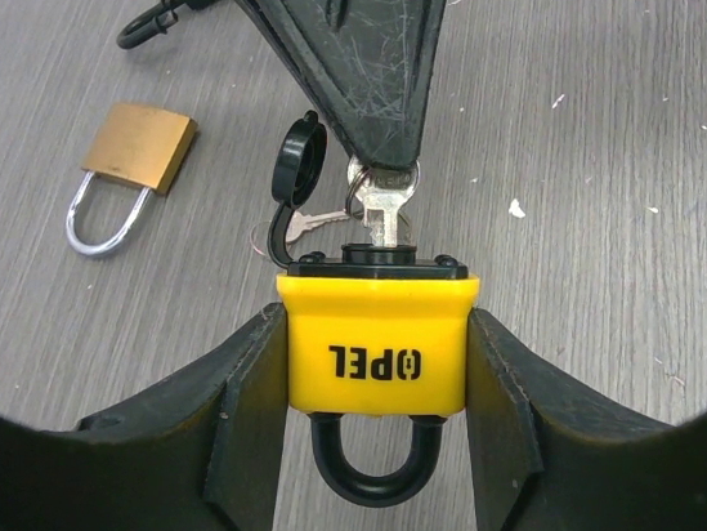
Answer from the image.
Q: How far is the surface at (607,509) from me, looking through this camera, in inches?
A: 2.1
Q: How far back from the lens is the surface at (393,453), in inches?
A: 10.0
Q: What's the range from the camera to the surface at (307,170), in inches?
A: 5.4
Q: Measure how far the surface at (607,509) and the surface at (202,419) are from each other. (Unit: inches)
A: 2.0
Q: How far back from the lens is the surface at (202,419), in inches?
A: 3.0
Q: is the camera less than 9 in away from the surface at (408,23)
A: yes
